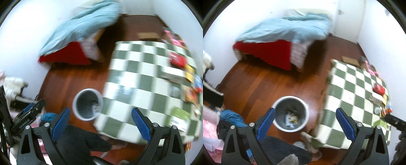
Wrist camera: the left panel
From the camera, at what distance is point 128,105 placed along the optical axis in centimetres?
30.5

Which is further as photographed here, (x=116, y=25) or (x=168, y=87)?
(x=116, y=25)

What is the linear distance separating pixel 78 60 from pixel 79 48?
0.23 m

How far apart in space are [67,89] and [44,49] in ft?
3.19

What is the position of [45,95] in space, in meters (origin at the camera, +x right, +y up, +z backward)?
(-1.204, -0.196, -1.390)

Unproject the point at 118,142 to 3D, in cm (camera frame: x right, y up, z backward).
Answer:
(13.6, -44.7, -49.7)

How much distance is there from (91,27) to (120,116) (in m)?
0.77

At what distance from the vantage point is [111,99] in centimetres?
34.8

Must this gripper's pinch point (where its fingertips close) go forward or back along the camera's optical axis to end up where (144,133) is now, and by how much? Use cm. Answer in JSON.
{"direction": "back", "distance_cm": 6.3}

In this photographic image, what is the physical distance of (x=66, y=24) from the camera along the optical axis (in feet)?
4.25

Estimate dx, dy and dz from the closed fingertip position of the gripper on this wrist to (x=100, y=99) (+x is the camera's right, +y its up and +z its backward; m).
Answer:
(-0.004, -0.060, -0.422)

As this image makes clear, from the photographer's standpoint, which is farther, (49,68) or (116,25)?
(49,68)

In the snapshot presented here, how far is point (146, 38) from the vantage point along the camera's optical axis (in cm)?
70.0

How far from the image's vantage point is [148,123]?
6.8 cm

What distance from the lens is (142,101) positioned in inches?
11.33

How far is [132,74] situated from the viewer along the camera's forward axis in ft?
1.16

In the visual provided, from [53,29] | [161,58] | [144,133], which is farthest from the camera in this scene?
[53,29]

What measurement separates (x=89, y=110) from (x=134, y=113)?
2.311ft

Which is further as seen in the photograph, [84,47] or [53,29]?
[53,29]

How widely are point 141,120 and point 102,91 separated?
0.82 m

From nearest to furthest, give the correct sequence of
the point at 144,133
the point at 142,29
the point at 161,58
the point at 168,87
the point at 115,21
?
the point at 144,133 → the point at 168,87 → the point at 161,58 → the point at 115,21 → the point at 142,29

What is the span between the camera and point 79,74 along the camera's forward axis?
1.17m

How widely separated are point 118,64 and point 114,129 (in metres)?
0.33

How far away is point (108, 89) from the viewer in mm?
374

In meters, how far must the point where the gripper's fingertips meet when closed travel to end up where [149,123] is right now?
0.08

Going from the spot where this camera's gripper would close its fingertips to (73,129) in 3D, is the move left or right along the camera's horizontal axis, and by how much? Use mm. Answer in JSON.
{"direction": "left", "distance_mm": 178}

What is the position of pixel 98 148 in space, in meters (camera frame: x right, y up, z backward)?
(-0.014, -0.415, -0.402)
